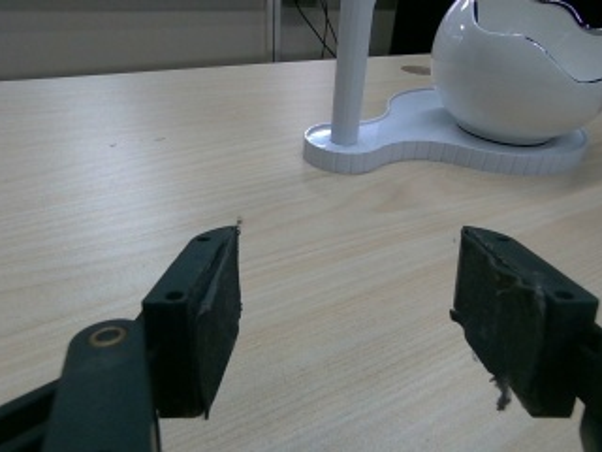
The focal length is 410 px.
- What is the Euclidean distance between the spot at <584, 166> and the spot at <14, 196>, in inches? Write numbers in words.
- Fifteen inches
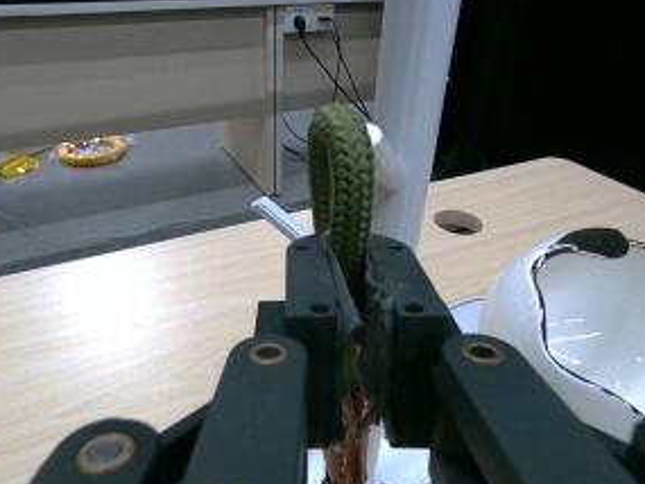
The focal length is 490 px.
- What is the Euclidean distance between the spot at <284, 157> and the spot at <428, 335>, in inches? Write numbers in words.
- Seventy-four inches
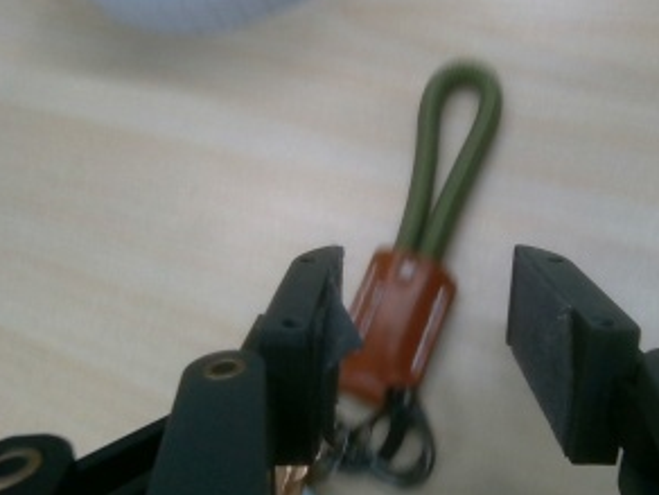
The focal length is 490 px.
- What is the Euclidean distance between the spot at <524, 398> and the spot at <569, 224>, in inches? Write numbers in words.
- Two inches
